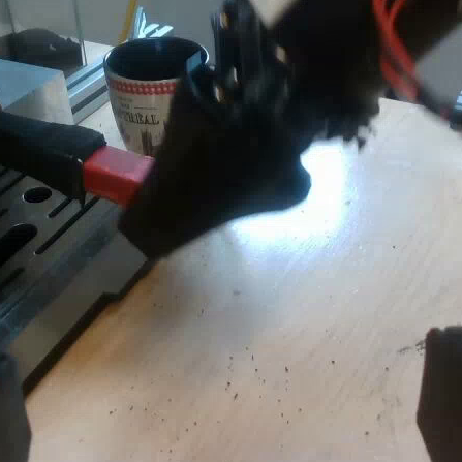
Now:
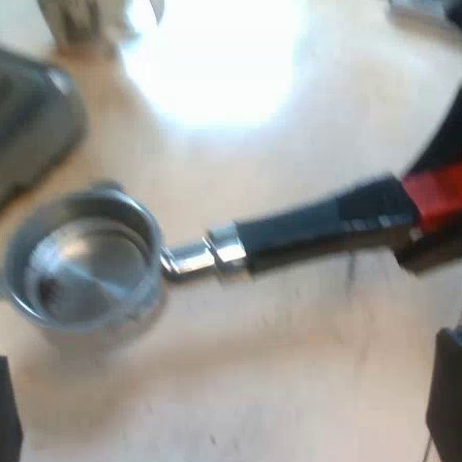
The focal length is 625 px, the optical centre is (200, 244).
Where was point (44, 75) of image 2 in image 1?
hidden
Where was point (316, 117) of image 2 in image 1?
[392, 227]
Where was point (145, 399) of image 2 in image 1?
out of view
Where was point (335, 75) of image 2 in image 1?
[406, 189]
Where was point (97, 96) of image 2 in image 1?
hidden
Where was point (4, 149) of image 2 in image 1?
[91, 261]
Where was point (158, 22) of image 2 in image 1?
hidden
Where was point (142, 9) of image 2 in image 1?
hidden
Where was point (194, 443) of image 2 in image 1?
out of view
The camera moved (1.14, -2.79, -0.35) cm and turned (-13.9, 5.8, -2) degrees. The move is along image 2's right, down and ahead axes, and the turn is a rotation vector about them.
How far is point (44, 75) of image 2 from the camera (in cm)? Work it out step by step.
Same point in image 1: hidden, so can't triangulate
Depth ≈ 39.2 cm
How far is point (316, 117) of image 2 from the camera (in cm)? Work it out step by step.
Same point in image 1: (392, 227)
Lens distortion: small
With the camera's turn undone = (392, 227) rotated by (13.9, -5.8, 2) degrees = (333, 79)
Parallax in y = 79 - 117 = -38 px
Pixels from centre = 79 - 244 = -165 px
Depth = (focal length × move down - pixels from centre × move ahead) / parallax = (625 × (-2.79) - (-165) × (-0.35)) / (-38) = (-1743.75 - 57.75) / (-38) = -1801.5 / (-38) = 47.4 cm
